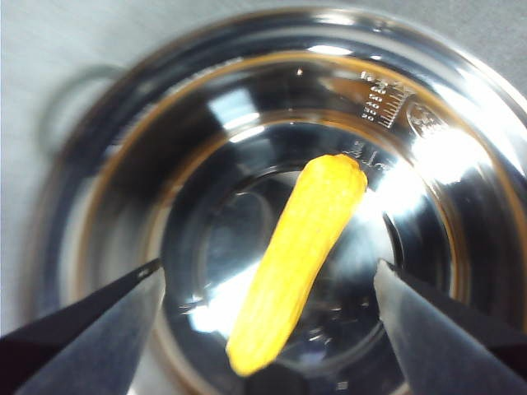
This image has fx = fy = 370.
Q1. Listing them left to right as the camera sees them, which should I name first, the open steamer or the yellow corn?
1: the yellow corn 2: the open steamer
A1. 2

Q2. For a person standing opposite the camera and facing it, which side of the yellow corn is the open steamer on from their point of view, right or left?
1: right 2: left
A2. 1

